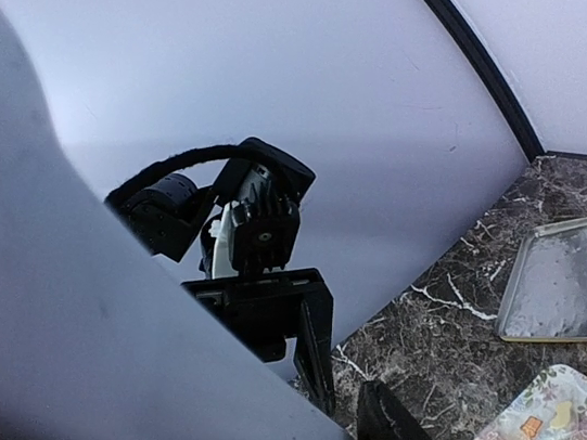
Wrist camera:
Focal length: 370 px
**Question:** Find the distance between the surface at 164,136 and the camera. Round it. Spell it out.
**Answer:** Fifty-five centimetres.

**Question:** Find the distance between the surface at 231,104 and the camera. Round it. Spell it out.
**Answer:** Fifty-six centimetres.

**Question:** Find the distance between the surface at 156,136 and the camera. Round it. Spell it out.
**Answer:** Fifty-five centimetres.

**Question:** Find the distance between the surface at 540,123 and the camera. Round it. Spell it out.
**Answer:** Fifty-seven centimetres.

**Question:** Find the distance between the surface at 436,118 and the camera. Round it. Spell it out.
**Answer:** Sixty centimetres.

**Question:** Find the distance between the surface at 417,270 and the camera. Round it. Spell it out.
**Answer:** Sixty-six centimetres.

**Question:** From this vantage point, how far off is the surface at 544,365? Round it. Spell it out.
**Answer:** Thirty-one centimetres.

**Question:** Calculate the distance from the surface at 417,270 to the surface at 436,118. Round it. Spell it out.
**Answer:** Twenty-eight centimetres.

